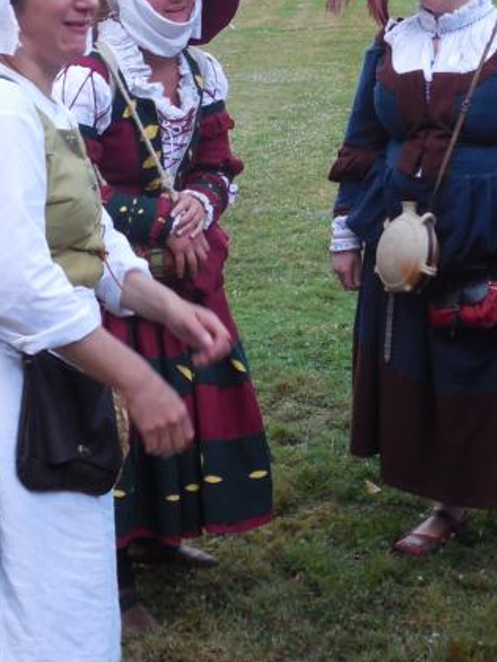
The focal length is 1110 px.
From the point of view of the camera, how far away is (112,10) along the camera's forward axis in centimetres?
342

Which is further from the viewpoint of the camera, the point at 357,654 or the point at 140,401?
the point at 357,654

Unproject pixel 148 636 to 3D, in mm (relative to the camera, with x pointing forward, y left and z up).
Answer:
(3503, 295, -908)

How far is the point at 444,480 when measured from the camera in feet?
12.0

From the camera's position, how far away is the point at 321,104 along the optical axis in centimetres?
1290

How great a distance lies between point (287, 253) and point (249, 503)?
160 inches

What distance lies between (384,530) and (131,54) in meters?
1.91

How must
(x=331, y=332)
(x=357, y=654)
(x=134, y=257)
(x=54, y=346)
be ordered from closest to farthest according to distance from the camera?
(x=54, y=346)
(x=134, y=257)
(x=357, y=654)
(x=331, y=332)

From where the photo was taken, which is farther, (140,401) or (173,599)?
(173,599)

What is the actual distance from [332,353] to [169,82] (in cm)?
261

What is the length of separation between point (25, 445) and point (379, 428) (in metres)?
1.94

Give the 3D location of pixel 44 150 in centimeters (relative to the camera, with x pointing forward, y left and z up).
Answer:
(209, 38, 34)

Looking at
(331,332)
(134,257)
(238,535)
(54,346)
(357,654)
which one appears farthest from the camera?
(331,332)

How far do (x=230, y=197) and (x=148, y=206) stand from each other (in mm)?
339

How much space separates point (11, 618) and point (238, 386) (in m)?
1.47

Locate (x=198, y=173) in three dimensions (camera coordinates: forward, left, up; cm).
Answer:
(353, 16, 50)

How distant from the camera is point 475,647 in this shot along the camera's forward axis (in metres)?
3.32

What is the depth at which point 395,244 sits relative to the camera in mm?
3399

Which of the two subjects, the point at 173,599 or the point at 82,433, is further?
the point at 173,599

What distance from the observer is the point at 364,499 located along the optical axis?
4.31 m

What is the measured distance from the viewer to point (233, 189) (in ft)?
11.9

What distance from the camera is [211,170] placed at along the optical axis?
3552mm

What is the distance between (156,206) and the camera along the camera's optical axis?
332 centimetres
